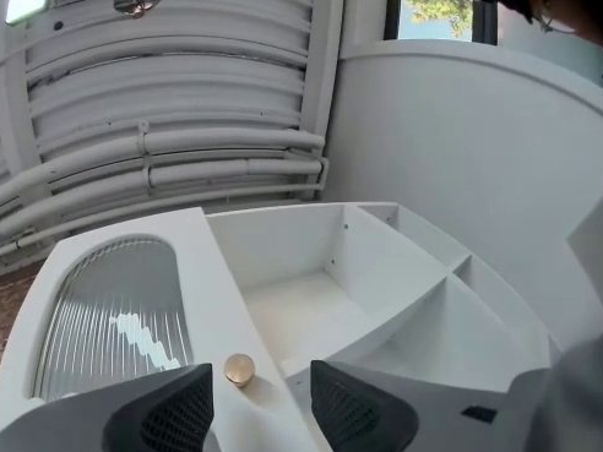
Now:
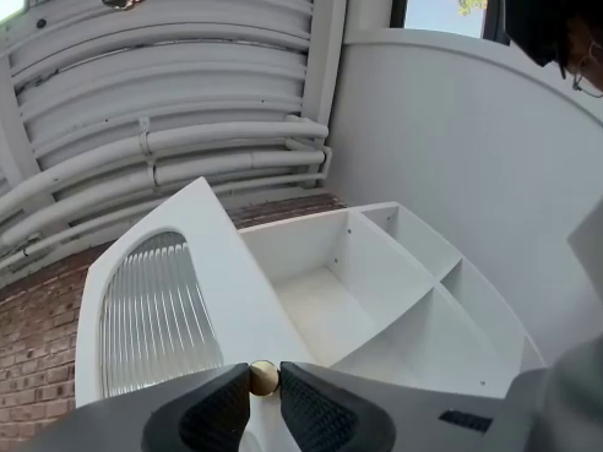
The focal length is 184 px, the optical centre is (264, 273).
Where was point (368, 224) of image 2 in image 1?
[366, 217]
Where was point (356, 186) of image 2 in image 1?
[354, 196]
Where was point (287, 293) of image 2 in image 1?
[277, 298]
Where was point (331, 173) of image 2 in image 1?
[329, 184]
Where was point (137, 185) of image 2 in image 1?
[132, 184]
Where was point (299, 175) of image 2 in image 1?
[296, 185]
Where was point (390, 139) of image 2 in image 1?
[386, 146]
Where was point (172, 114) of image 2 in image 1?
[173, 122]
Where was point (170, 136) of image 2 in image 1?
[167, 138]
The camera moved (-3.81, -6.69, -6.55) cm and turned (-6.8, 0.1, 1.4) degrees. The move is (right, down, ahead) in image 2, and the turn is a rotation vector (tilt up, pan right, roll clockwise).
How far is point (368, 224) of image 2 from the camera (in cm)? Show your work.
Match in image 1: (366, 217)
Lens distortion: too large to triangulate
Estimated depth: about 49.1 cm
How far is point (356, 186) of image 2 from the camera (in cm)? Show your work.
Match in image 1: (354, 196)
Lens distortion: too large to triangulate
Estimated depth: about 110.3 cm
